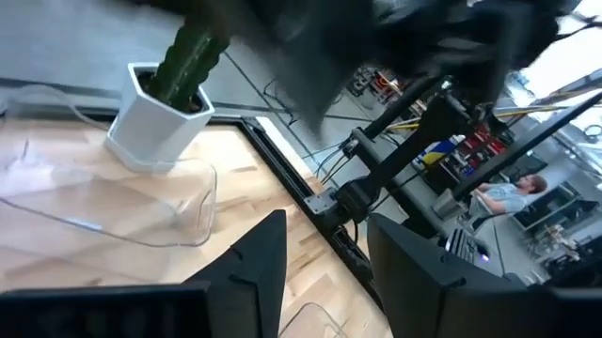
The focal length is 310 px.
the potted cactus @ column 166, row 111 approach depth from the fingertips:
359 mm
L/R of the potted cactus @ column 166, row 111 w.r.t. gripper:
left
